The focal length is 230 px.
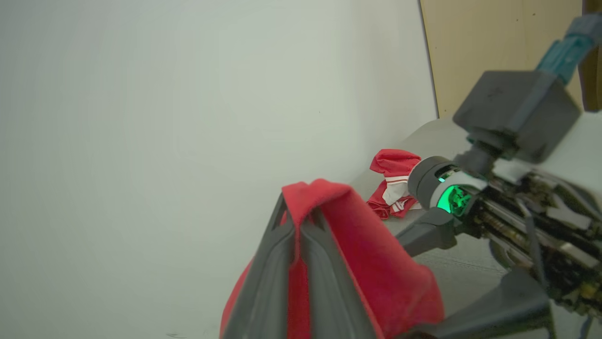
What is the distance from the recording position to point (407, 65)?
154.2 centimetres

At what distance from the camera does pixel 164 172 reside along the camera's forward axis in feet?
2.11

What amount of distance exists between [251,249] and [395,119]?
115.3 centimetres

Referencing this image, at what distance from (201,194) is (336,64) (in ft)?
2.71

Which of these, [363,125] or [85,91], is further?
[363,125]

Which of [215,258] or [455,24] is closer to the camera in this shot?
[215,258]

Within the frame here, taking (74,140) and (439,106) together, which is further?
(439,106)

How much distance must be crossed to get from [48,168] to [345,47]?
3.847 feet

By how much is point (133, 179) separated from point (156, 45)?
1.226 feet

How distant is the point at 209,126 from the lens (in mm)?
723

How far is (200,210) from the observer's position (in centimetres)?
70.8

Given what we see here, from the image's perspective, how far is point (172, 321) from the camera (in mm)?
652

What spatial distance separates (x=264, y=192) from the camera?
85.6 cm

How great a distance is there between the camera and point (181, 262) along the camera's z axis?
67.3cm

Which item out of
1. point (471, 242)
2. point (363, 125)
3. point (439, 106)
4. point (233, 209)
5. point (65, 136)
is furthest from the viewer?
point (439, 106)

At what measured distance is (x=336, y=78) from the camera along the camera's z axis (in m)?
1.09

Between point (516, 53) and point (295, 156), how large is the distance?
1.52 metres

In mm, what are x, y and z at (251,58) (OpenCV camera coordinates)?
(-175, -366, 810)

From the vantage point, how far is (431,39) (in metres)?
1.61

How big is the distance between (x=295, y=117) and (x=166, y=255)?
2.129ft

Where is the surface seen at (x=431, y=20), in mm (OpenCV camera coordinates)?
(911, -986, 1566)

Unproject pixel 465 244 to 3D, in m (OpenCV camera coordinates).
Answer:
(0.298, 0.149, 0.408)

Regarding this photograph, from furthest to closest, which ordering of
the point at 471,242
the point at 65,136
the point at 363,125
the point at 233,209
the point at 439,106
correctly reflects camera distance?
the point at 439,106, the point at 363,125, the point at 233,209, the point at 65,136, the point at 471,242
